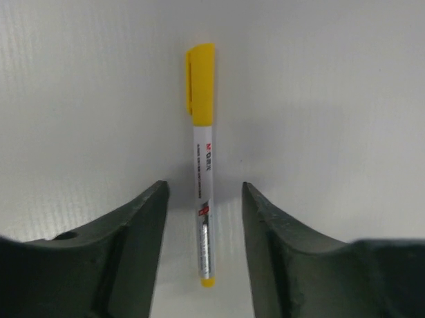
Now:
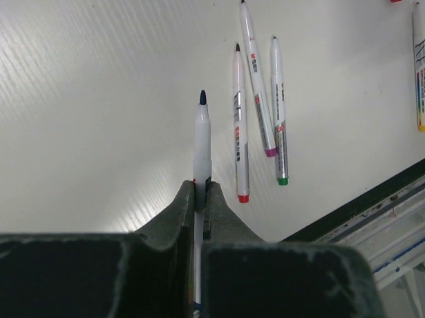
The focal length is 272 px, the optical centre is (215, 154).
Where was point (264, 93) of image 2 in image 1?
out of view
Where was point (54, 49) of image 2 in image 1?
out of view
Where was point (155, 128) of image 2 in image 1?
out of view
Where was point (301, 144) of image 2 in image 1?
out of view
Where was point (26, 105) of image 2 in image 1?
out of view
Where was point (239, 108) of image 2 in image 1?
out of view
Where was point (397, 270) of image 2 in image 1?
out of view
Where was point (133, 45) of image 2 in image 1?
out of view
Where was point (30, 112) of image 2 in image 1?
out of view
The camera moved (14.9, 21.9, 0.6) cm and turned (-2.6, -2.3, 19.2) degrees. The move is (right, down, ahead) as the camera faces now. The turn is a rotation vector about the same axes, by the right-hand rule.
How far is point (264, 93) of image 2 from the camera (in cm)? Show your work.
In image 1: out of view, so can't triangulate
Estimated depth: about 22.9 cm
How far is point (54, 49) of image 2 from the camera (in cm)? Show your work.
In image 1: out of view, so can't triangulate
Estimated depth: about 18.7 cm
